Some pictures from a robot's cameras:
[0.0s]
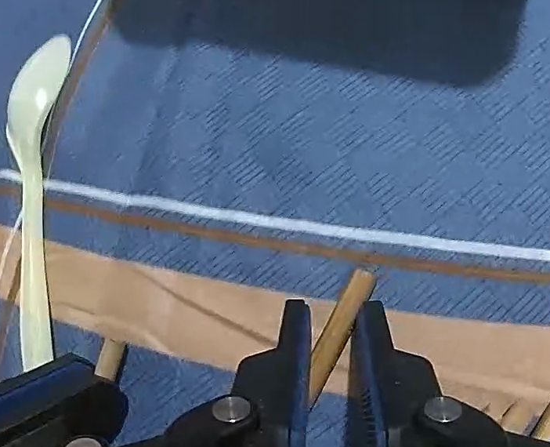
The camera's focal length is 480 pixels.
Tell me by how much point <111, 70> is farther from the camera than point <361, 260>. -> 4.2 cm
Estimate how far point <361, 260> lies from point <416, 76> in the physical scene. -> 6.2 cm
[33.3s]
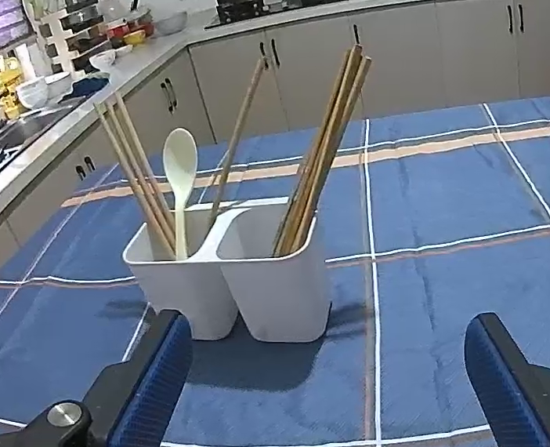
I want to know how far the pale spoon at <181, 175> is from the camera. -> 42.1 cm
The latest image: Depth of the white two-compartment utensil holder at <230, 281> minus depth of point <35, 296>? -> -17.1 cm
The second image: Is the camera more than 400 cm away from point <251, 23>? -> nope
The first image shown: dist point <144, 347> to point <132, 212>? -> 4.4 cm
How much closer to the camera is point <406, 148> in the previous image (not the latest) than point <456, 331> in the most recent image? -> 20.8 cm
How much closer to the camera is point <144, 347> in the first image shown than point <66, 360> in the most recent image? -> 27.9 cm
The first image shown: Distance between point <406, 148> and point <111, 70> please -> 11.6 cm
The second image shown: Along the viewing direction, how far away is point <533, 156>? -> 51.9 cm
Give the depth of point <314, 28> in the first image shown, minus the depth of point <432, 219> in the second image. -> -31.5 cm
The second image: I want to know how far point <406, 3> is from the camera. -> 195.1 cm
